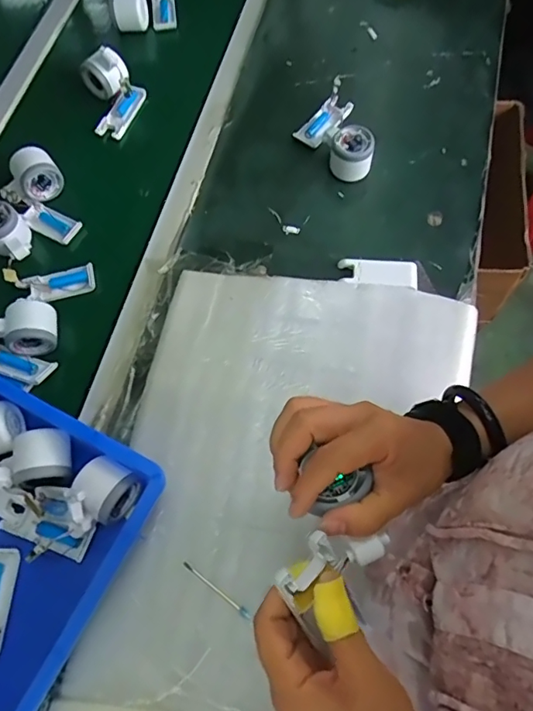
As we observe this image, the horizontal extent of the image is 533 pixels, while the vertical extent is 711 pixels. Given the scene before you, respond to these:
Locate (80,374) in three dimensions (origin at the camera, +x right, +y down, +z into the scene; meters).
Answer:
(-0.238, 0.024, 0.627)

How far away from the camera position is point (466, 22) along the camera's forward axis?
0.78 meters

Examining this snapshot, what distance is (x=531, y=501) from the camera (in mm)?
267

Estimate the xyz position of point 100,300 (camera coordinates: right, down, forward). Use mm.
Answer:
(-224, -75, 662)

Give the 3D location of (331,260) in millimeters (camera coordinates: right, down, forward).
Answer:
(88, -129, 670)

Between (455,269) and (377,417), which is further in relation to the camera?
(455,269)

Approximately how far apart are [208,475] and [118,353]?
0.642 ft

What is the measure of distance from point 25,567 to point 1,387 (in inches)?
7.62

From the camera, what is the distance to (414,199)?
695mm

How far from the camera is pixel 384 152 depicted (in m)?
0.72

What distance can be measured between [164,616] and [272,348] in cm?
31.8

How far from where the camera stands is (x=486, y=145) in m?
0.69

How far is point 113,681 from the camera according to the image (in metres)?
0.49

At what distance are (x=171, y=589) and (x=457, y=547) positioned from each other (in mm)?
335

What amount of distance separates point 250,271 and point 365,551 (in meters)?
0.42

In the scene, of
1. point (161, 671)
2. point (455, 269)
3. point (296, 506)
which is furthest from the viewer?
point (455, 269)

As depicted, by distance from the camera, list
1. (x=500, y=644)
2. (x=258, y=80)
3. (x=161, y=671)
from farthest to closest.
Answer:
(x=258, y=80), (x=161, y=671), (x=500, y=644)

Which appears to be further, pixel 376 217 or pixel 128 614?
pixel 376 217

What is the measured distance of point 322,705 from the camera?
0.835ft

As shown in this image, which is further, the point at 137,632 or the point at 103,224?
the point at 103,224

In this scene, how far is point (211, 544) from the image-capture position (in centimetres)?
53.9

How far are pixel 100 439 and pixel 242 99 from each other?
1.874 feet

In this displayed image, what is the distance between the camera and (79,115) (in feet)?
2.56
